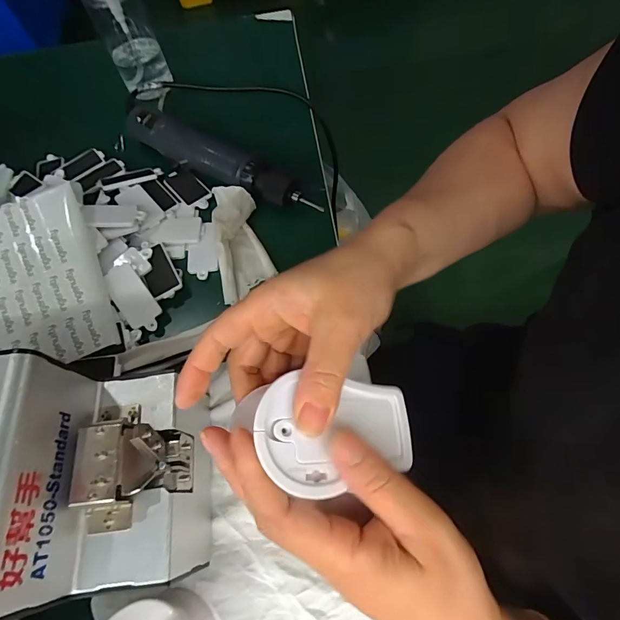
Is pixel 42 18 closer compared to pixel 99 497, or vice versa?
pixel 99 497

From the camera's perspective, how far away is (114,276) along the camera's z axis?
0.37 metres

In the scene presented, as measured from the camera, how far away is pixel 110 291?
14.45 inches

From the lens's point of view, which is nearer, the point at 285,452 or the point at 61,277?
the point at 285,452

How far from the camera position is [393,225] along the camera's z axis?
0.794 feet

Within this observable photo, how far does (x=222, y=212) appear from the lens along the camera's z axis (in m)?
0.39

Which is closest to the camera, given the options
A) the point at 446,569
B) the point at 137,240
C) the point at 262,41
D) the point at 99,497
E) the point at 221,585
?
the point at 446,569

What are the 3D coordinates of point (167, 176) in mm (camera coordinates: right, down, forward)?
(-165, -155, 447)

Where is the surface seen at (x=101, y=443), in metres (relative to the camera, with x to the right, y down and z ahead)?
(-0.123, 0.079, 0.228)

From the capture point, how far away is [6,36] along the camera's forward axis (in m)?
1.37

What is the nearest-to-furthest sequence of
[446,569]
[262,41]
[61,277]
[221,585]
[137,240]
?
[446,569], [221,585], [61,277], [137,240], [262,41]

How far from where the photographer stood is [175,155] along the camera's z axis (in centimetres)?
43.5

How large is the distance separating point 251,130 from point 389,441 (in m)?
0.44

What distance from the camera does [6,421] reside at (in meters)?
0.20

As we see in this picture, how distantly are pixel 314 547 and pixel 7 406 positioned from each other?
17.1 cm

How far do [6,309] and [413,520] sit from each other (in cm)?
36.0

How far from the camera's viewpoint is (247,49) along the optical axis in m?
0.61

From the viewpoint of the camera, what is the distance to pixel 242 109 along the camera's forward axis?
49.6 centimetres

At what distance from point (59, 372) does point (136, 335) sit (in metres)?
0.13

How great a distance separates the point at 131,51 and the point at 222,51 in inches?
6.76

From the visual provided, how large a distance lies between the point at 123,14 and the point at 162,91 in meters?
0.08

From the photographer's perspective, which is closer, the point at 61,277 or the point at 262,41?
the point at 61,277

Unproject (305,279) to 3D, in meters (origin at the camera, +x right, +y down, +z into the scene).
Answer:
(-0.002, -0.017, 0.219)
